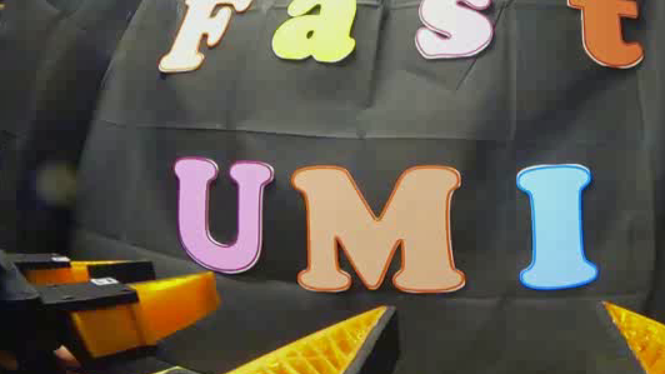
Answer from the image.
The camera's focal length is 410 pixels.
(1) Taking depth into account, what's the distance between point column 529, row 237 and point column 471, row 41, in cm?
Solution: Somewhere around 51.6 cm.
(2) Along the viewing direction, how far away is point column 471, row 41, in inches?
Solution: It's about 33.6 in away.
